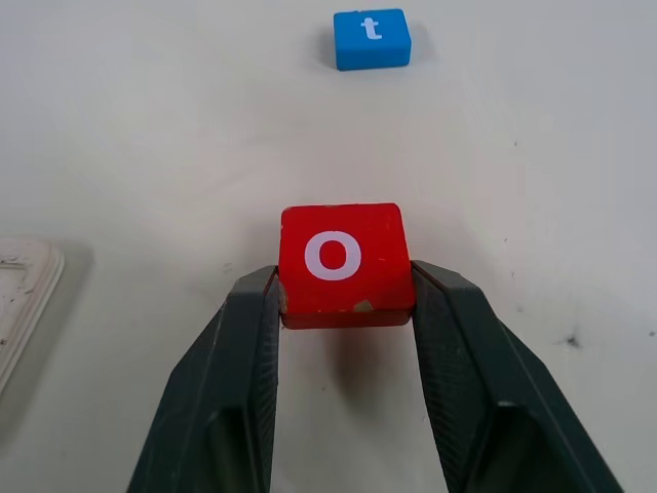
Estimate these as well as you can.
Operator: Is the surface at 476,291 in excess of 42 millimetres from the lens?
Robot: yes
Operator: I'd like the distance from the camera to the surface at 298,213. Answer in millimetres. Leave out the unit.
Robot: 109
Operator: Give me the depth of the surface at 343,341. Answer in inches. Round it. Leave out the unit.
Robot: 4
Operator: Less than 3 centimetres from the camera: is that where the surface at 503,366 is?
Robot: no
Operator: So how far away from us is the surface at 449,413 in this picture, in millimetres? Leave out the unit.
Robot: 71
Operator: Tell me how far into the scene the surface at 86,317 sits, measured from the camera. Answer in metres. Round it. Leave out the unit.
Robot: 0.12
